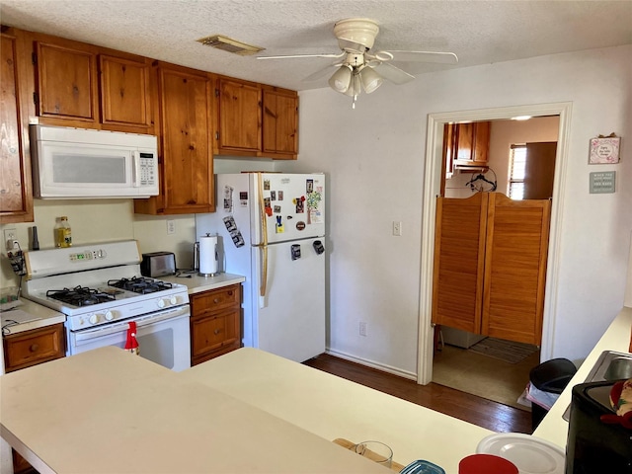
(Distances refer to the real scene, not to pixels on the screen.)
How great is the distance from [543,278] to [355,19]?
2.00 metres

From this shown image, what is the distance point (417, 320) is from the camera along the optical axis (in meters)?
3.48

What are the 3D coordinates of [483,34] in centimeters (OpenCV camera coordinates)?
(85, -103, 235)

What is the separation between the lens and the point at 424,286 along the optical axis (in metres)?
3.42

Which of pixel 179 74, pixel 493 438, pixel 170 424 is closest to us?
pixel 170 424

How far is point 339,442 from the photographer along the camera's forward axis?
1.11 meters

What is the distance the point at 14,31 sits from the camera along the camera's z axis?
90.3 inches

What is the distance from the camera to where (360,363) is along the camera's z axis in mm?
3844

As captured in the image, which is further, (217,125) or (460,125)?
(460,125)

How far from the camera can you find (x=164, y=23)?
224 centimetres

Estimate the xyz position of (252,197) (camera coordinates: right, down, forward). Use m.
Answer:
(-0.44, -0.28, 3.21)

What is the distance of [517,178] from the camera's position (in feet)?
17.1

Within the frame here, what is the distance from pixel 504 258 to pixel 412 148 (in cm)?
100

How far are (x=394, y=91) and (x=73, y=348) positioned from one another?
8.72ft

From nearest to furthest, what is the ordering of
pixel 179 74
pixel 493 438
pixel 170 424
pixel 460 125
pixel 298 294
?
1. pixel 170 424
2. pixel 493 438
3. pixel 179 74
4. pixel 298 294
5. pixel 460 125

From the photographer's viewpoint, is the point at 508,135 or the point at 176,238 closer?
the point at 176,238

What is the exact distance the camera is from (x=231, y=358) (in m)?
1.75

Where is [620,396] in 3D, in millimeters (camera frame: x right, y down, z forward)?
(497, 260, 752)

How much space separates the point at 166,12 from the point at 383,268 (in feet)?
7.61

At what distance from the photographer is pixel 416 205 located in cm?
338

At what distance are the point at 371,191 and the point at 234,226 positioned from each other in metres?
1.10

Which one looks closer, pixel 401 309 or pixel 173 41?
pixel 173 41

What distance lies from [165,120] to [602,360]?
273 cm
